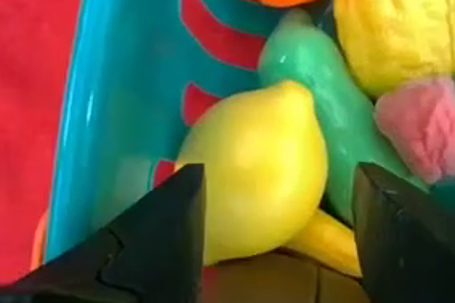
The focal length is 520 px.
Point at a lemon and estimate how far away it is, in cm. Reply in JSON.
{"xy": [253, 165], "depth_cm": 13.4}
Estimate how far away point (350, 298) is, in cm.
14.7
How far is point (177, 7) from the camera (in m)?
0.136
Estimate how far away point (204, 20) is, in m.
0.162
